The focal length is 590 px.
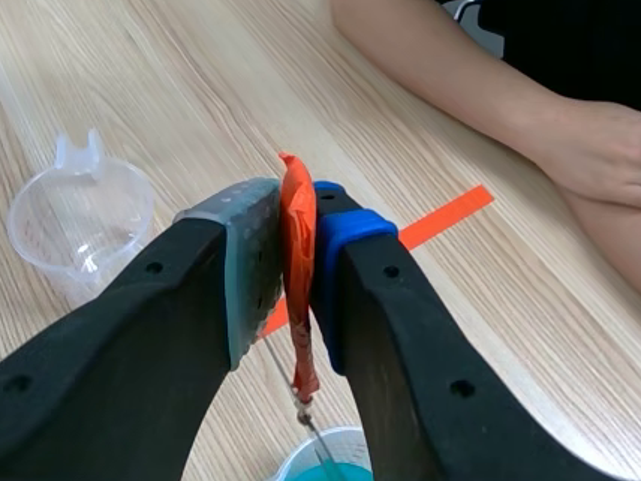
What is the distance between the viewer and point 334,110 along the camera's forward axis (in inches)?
22.77

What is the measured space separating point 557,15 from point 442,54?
0.355ft

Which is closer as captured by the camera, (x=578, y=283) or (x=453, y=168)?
(x=578, y=283)

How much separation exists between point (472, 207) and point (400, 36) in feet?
0.582

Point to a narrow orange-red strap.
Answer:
(298,282)

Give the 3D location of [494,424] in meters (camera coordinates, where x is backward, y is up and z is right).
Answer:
(-0.062, -0.019, 0.018)

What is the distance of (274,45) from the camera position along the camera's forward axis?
617 millimetres

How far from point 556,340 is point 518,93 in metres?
0.213

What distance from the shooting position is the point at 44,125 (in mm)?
548

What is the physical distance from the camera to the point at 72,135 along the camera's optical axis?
0.545m

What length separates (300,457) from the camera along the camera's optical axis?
0.389 meters

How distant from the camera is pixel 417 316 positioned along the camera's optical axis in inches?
3.14

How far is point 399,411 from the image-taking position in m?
0.073

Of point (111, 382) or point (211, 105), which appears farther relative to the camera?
point (211, 105)

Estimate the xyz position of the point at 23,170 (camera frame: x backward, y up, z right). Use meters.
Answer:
(-0.522, 0.063, -0.262)

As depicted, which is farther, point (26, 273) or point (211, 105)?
point (211, 105)

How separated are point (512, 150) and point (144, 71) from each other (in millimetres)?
378

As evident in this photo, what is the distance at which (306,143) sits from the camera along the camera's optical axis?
0.556 metres
